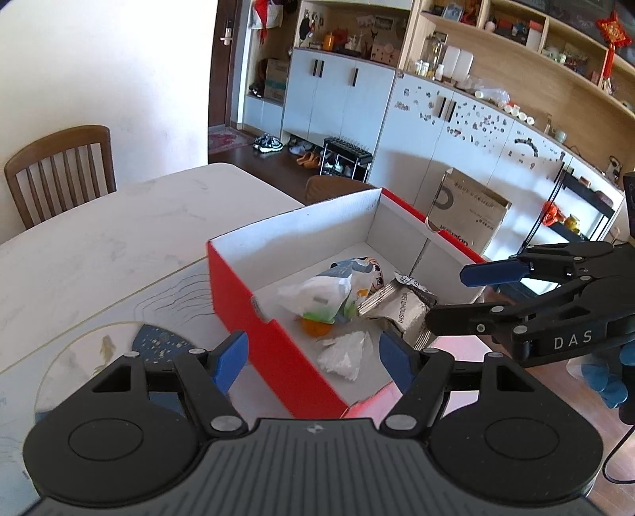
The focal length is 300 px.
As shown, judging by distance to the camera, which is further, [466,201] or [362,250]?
[466,201]

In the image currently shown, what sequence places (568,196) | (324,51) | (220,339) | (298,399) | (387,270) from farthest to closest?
1. (324,51)
2. (568,196)
3. (387,270)
4. (220,339)
5. (298,399)

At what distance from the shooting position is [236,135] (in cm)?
245.2

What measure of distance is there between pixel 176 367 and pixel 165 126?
1.204 meters

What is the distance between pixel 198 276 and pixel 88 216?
0.858 ft

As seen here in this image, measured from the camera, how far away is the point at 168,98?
905 mm

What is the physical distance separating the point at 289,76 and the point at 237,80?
0.627 meters

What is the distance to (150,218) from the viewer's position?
0.421 meters

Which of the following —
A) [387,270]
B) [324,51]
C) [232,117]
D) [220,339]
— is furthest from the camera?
[232,117]

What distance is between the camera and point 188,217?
44.0 centimetres

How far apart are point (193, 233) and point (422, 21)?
1.877 metres

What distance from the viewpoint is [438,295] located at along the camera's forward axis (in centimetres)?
39.5

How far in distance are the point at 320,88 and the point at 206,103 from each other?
114.1 centimetres

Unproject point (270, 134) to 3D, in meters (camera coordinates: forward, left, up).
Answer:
(2.352, 0.401, 1.121)

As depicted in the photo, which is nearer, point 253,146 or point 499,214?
point 499,214

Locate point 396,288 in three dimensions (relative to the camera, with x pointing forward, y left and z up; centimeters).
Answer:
(35.5, -9.5, -2.7)

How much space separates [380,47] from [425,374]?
2.133 metres

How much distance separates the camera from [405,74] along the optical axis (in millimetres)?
1461

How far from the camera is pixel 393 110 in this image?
64.07 inches

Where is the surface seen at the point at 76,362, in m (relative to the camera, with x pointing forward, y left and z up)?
(0.232, 0.264, -0.105)

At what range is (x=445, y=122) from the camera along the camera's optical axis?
4.782 feet

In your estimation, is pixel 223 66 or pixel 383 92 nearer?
pixel 383 92

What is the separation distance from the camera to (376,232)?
17.24 inches
